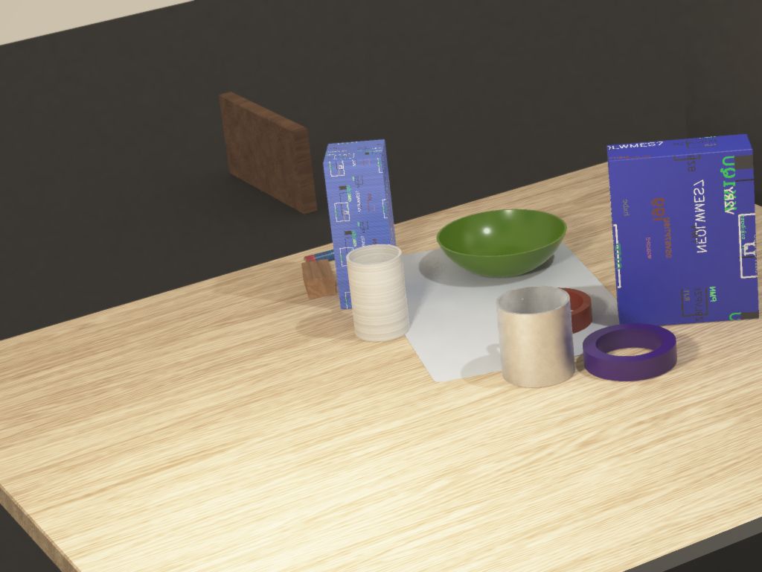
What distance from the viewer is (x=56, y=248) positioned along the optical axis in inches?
197.26

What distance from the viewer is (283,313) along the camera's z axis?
2.589 metres

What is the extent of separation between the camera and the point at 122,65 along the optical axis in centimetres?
650.9

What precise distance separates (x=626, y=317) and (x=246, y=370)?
452mm

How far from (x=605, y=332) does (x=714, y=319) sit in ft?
0.474

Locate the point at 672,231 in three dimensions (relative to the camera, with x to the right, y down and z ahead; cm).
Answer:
(33.6, -6.3, 238.3)

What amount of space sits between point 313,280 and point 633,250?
43.9cm

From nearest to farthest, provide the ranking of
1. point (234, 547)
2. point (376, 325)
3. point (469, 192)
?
point (234, 547) < point (376, 325) < point (469, 192)

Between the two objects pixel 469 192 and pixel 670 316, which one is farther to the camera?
pixel 469 192

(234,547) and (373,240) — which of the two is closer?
(234,547)

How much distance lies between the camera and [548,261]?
2.655 meters

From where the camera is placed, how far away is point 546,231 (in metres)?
2.677

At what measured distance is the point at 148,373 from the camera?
2.459 metres

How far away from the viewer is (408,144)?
215.25 inches

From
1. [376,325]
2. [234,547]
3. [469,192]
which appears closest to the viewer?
[234,547]

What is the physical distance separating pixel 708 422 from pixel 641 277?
273 mm

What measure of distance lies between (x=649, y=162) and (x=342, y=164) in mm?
383

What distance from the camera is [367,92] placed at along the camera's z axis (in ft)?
19.520

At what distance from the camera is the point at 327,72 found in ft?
20.298

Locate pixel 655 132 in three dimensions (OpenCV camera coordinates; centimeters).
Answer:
(71.3, -39.8, 535.1)

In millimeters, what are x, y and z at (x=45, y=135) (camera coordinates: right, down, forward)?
(-956, -428, 5887)

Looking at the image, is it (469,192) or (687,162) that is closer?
(687,162)

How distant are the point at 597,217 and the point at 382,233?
38.3cm
